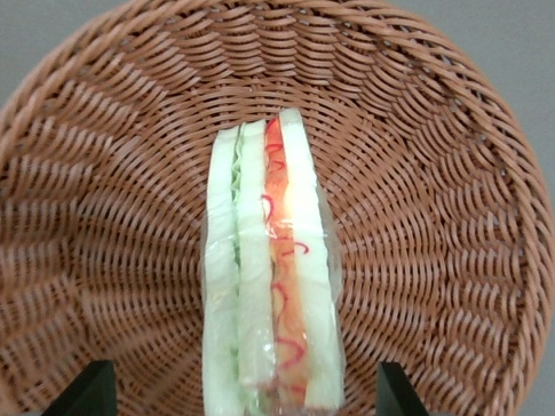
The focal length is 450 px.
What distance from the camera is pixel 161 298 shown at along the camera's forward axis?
0.850 feet

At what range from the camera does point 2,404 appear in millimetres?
218

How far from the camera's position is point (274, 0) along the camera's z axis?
20.8 centimetres

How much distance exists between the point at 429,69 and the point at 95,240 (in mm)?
202

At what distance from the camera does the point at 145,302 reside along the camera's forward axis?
10.20 inches

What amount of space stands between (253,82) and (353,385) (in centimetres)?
18.9

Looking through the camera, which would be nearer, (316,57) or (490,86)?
(490,86)

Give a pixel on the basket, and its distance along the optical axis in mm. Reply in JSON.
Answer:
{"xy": [85, 210], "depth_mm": 258}

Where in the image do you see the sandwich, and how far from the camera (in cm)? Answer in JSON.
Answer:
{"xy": [270, 279], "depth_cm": 15.8}

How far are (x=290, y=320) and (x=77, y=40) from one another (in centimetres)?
16.1

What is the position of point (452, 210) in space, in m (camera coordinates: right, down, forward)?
(0.100, 0.002, 0.251)

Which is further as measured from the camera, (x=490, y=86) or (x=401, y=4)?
(x=401, y=4)

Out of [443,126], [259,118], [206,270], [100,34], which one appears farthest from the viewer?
[259,118]

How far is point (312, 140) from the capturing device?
0.835 feet

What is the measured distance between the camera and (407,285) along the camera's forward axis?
0.260 metres

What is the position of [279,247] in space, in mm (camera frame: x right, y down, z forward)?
(1, 15, 162)

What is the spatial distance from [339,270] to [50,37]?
21.8 cm

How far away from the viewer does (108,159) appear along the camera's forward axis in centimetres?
25.5

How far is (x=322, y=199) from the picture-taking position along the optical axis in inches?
7.12
